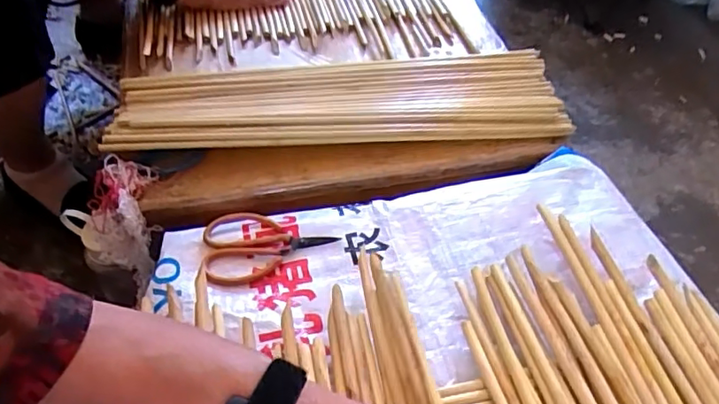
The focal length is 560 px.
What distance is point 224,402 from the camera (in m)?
0.273

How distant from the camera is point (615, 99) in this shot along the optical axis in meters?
1.083

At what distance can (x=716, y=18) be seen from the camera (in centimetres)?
122.1

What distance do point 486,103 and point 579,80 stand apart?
0.532 m

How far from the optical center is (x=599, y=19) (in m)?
1.290

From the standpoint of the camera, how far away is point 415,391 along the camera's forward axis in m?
0.386

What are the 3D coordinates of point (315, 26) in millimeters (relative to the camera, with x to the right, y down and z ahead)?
(-65, -262, 838)

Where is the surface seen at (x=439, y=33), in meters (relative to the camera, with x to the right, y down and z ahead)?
(0.119, -0.251, 0.835)

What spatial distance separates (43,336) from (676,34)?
130.8 cm

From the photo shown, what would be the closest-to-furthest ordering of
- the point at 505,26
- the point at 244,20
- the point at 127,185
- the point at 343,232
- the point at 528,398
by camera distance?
the point at 528,398, the point at 343,232, the point at 127,185, the point at 244,20, the point at 505,26

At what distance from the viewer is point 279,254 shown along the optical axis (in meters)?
0.509

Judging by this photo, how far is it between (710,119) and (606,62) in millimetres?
226

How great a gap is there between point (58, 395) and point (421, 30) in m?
0.740

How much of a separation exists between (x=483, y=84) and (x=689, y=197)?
0.481 metres

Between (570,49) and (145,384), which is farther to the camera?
(570,49)

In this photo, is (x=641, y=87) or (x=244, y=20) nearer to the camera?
(x=244, y=20)

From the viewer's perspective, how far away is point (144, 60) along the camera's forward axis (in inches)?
30.14

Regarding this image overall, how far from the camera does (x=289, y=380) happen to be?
29.1 cm

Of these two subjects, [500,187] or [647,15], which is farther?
[647,15]

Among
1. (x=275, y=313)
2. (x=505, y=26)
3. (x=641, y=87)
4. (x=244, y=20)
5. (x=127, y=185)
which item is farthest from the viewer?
(x=505, y=26)

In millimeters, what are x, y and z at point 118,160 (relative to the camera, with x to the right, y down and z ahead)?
(-260, -44, 604)

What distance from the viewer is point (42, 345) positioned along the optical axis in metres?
0.248
